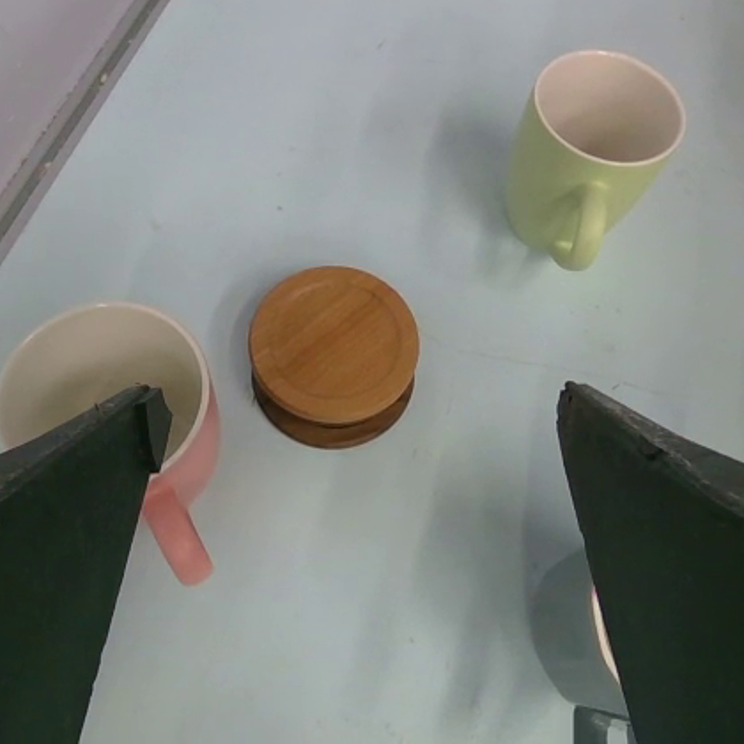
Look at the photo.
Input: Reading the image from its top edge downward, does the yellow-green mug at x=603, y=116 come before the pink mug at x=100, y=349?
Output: Yes
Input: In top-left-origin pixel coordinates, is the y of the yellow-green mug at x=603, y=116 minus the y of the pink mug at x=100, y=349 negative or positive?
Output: Negative
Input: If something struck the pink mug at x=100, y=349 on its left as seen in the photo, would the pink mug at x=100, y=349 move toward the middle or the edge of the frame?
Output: The middle
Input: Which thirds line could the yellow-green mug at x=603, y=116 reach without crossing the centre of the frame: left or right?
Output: Right
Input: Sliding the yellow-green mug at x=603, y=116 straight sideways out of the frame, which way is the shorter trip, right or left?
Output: Right
